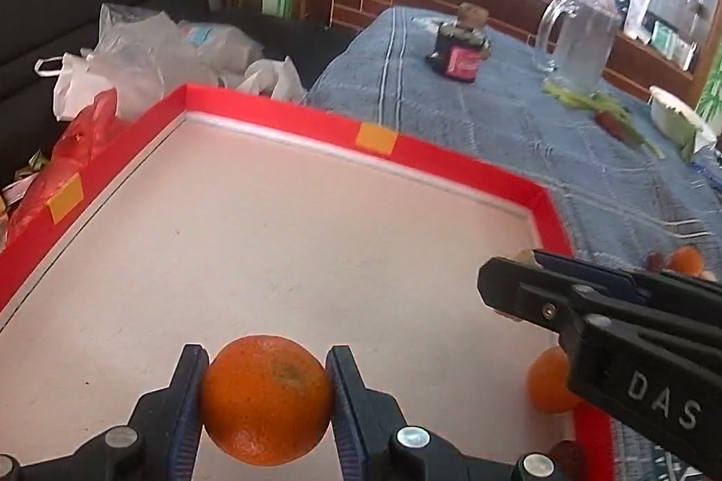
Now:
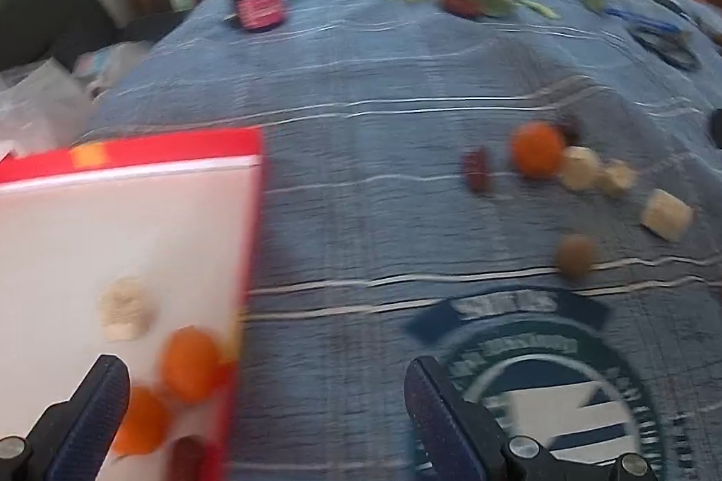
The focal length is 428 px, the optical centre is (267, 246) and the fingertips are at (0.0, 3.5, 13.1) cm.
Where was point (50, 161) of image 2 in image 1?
[313, 122]
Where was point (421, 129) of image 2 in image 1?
[613, 225]
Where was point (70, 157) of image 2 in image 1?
[352, 129]
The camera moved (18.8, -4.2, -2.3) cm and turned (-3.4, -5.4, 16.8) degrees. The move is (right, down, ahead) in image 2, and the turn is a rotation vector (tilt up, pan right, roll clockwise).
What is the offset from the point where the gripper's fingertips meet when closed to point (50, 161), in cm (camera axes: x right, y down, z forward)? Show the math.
Same point in image 1: (313, 122)
Lens distortion: too large to triangulate
Depth ≈ 27.9 cm
Right of the camera ≈ -15.8 cm
Down from the camera ≈ -6.2 cm
From the fingertips = (right, down, depth) - fingertips = (-15.8, -6.2, 27.9) - (0.0, 3.5, 13.1) = (-15.8, -9.7, 14.8) cm
Between the fingers? no
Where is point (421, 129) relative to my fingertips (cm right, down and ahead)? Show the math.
Same point in image 1: (613, 225)
Lens distortion: too large to triangulate
Depth ≈ 25.7 cm
Right of the camera ≈ 10.0 cm
Down from the camera ≈ -7.6 cm
From the fingertips = (right, down, depth) - fingertips = (10.0, -7.6, 25.7) - (0.0, 3.5, 13.1) = (10.0, -11.1, 12.6) cm
Between the fingers? no
